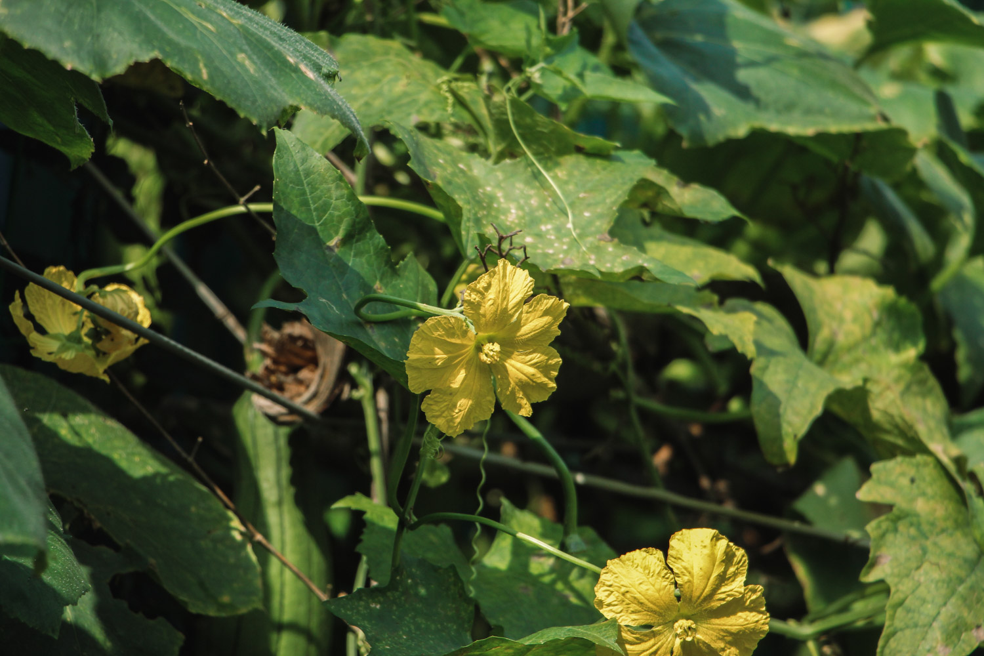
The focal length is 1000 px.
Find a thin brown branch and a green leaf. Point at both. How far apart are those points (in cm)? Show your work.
Thin brown branch: pixel (218, 492), depth ≈ 51.8 cm
Green leaf: pixel (539, 202), depth ≈ 49.0 cm
Gap across the image ≈ 22.1 cm
Depth gap = 51.8 - 49.0 = 2.8 cm
Straight-line distance = √(gap across the image² + depth gap²) = √(22.1² + 2.8²) = 22.3 cm
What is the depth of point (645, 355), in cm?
72.7
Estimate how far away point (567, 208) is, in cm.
48.7
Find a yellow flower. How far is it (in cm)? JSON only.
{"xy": [487, 351], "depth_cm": 38.8}
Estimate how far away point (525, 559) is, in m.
0.500
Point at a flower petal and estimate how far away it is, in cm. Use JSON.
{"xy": [637, 590], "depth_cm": 39.9}
